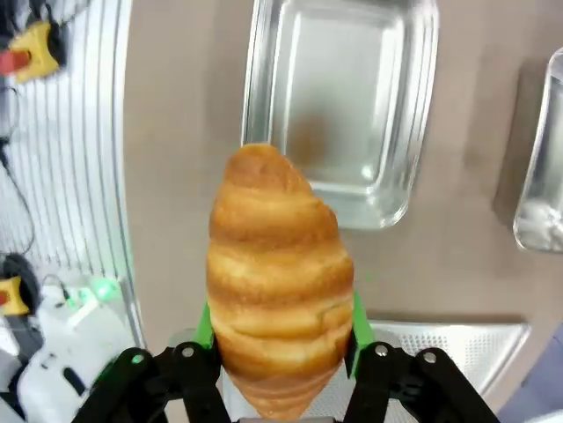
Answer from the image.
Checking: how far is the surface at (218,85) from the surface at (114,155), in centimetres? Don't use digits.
Twenty-six centimetres
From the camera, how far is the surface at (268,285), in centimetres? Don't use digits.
Ten centimetres
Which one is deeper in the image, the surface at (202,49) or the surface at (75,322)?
The surface at (75,322)
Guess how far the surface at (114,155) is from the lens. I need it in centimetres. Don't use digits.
Forty-three centimetres
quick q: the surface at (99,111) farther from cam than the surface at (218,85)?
Yes
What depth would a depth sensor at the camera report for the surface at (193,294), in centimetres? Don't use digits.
Thirty-four centimetres
